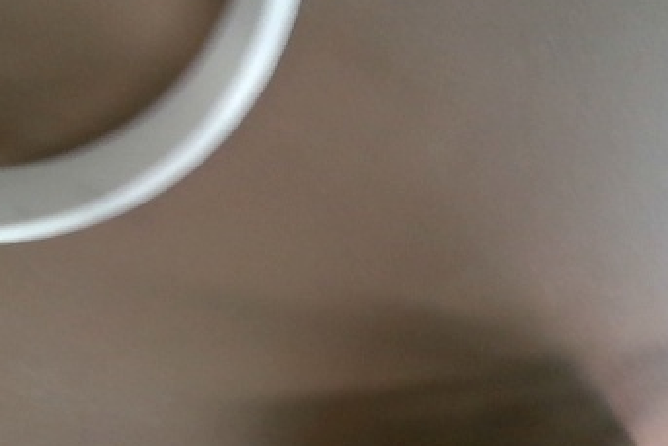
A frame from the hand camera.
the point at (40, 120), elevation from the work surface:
0.0 centimeters
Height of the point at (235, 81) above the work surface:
2.2 centimeters
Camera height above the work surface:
18.3 centimeters
